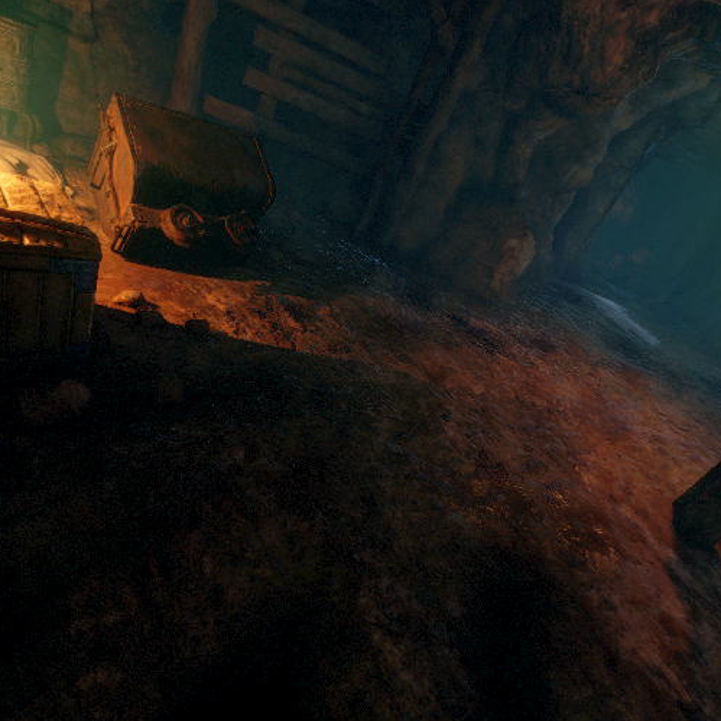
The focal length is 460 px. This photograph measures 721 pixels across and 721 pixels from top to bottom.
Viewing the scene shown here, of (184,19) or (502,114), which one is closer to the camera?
(184,19)

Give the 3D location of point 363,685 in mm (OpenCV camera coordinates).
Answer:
(9, 1412, 1958)

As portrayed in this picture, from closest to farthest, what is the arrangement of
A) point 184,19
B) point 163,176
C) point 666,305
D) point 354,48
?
point 163,176
point 184,19
point 354,48
point 666,305

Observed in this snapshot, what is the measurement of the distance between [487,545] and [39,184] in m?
3.79

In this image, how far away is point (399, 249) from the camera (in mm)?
8211

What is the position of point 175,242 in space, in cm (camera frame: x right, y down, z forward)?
(-164, -104, 404)

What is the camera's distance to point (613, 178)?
1246cm

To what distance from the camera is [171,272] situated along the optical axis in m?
4.47

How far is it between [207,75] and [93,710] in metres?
8.59

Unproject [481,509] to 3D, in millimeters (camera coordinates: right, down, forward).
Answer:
(884, 1100, 3414)

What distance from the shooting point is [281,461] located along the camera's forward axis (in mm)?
2842

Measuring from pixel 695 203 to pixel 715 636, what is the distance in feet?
72.4

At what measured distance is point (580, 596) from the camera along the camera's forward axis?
3144mm

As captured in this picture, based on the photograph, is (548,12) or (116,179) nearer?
(116,179)

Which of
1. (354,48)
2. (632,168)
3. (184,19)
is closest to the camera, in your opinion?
(184,19)

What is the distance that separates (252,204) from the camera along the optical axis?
4.87m

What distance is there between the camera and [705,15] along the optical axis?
7.32 m

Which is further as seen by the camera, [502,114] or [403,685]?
[502,114]

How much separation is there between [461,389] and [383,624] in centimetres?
305

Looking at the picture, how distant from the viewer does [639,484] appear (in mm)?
4822

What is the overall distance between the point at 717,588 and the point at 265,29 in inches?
311

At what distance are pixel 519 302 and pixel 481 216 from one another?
69.3 inches

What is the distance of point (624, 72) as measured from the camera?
25.2 feet
